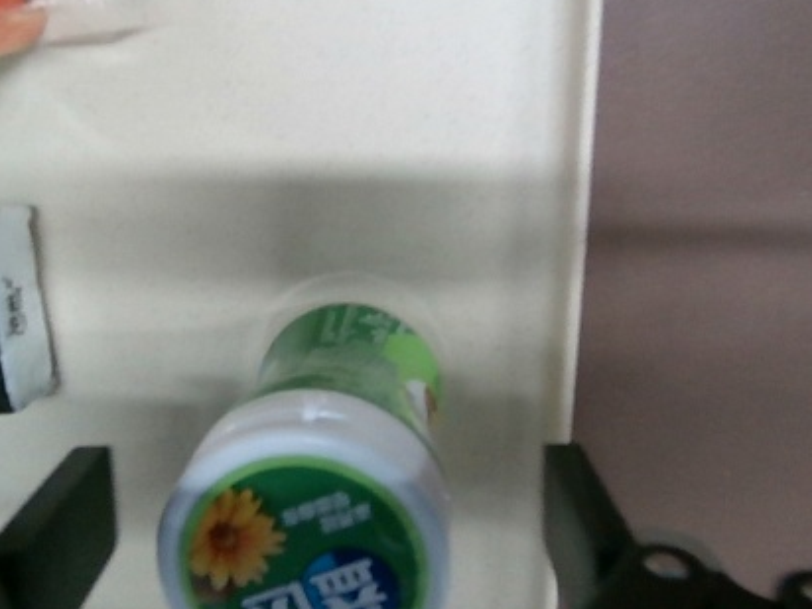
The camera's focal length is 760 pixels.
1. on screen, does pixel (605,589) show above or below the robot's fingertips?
below
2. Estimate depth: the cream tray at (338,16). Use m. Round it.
0.20
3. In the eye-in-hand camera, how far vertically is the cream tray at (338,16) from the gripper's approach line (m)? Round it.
up by 0.09
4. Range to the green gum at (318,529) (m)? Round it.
0.14
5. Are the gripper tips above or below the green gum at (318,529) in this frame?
above
